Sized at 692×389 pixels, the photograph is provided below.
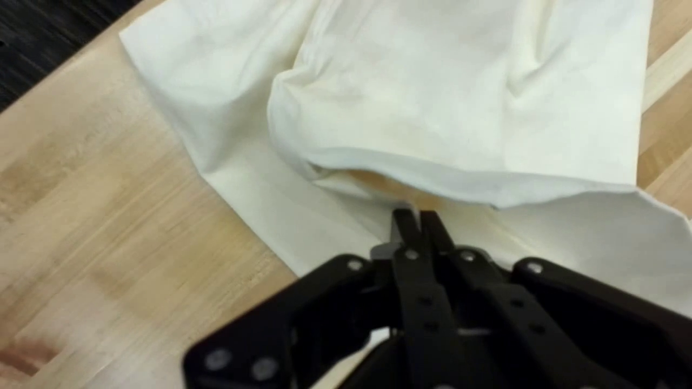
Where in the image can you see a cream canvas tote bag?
(399, 119)

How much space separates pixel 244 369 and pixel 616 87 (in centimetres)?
31.3

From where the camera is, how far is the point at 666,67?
0.314m

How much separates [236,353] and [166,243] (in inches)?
7.90

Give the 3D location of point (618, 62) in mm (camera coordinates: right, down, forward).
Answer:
(193, -94, 282)

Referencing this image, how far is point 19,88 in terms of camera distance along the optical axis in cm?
103.7

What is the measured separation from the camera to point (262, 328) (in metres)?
0.091

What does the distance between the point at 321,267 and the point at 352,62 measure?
0.168 meters

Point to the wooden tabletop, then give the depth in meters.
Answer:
[135, 259], 0.258 meters

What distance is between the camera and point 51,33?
3.385 ft

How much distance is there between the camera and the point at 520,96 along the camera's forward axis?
0.266 meters

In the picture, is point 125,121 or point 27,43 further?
point 27,43

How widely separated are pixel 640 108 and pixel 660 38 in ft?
0.241

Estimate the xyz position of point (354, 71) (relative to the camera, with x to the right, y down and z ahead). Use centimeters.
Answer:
(0.5, -7.7, 24.8)

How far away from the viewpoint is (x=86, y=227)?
0.250 meters

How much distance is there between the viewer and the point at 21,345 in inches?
9.91

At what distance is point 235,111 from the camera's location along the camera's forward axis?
0.815 ft

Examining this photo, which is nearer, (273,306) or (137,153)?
(273,306)

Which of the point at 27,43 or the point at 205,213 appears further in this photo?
the point at 27,43
